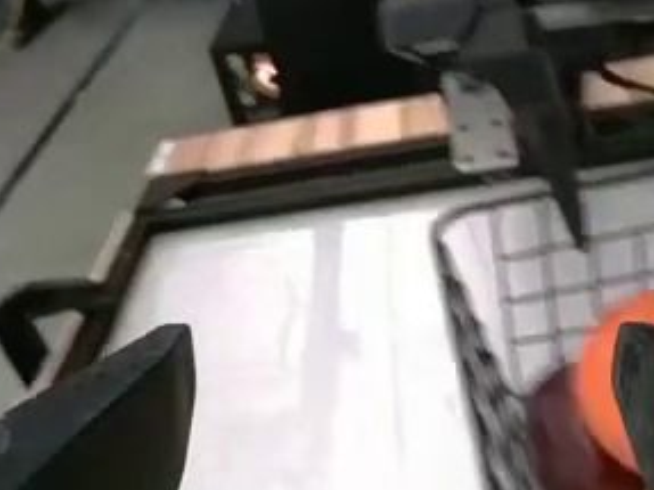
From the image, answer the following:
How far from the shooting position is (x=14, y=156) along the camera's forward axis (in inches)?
120.70

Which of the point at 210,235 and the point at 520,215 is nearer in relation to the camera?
the point at 520,215

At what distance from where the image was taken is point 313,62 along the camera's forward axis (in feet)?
5.98

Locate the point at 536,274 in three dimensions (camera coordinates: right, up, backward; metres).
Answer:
(0.148, -0.021, -0.519)

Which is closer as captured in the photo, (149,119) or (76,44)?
(149,119)

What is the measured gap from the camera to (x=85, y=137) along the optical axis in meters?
3.04

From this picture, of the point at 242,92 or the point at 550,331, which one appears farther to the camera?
the point at 242,92

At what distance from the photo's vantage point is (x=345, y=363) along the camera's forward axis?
0.49 meters

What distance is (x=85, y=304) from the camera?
575mm

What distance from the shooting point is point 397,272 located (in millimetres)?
555

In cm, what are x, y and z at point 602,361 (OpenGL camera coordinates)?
(11.6, -4.9, -31.0)

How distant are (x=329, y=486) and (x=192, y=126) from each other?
103.48 inches

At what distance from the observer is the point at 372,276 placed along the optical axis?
0.56 metres

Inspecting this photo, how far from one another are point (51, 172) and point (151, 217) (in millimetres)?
2382

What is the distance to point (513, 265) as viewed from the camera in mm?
530

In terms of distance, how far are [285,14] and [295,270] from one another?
1322mm

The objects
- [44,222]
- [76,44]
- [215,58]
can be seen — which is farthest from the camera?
[76,44]

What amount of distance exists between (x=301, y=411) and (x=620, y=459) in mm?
211

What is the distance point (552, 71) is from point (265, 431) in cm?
29.6

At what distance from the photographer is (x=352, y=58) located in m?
1.79

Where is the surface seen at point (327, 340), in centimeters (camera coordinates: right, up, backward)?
(0.0, -6.6, -51.3)

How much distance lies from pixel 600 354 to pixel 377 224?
314 millimetres

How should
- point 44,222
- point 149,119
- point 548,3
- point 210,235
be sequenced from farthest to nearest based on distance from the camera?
point 149,119 > point 44,222 > point 210,235 > point 548,3
